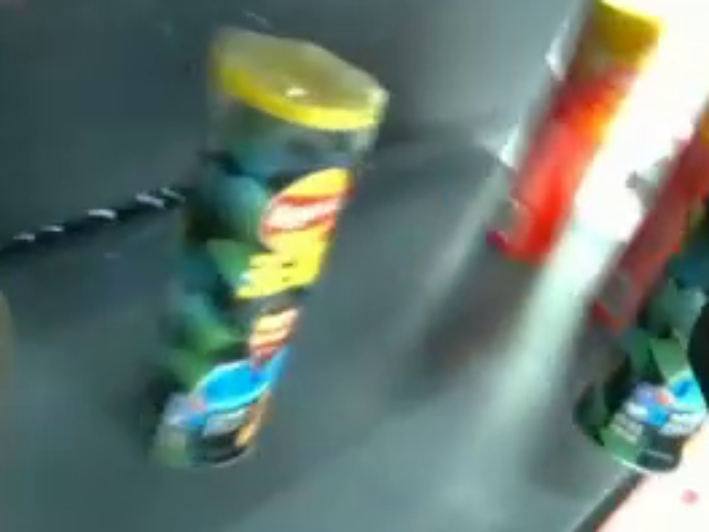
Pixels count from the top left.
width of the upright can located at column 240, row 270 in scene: 6.5 centimetres
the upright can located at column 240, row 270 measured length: 20.6 centimetres
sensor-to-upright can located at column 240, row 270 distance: 37.3 centimetres
